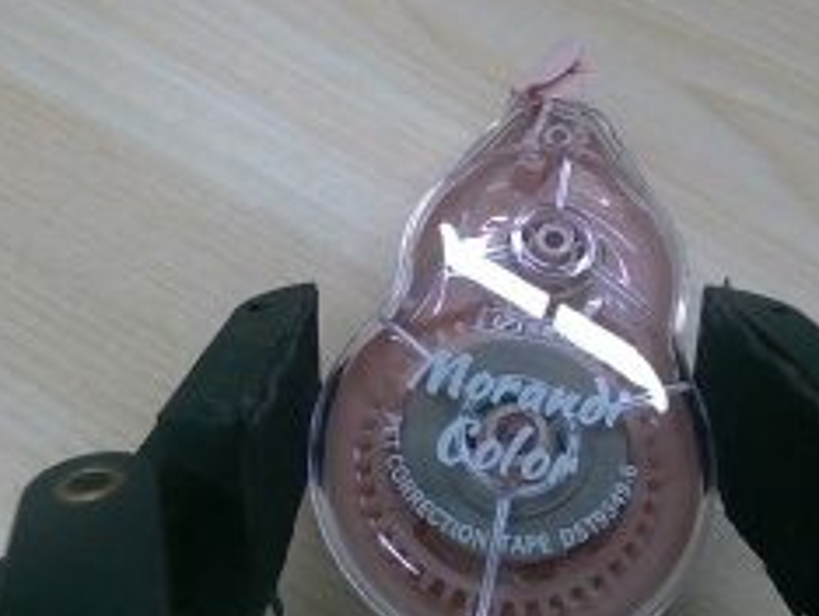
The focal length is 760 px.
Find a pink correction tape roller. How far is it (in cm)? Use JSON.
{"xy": [512, 470], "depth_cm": 7.8}
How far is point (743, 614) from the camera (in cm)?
11.3
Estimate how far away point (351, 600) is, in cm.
11.0
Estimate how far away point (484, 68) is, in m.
0.154
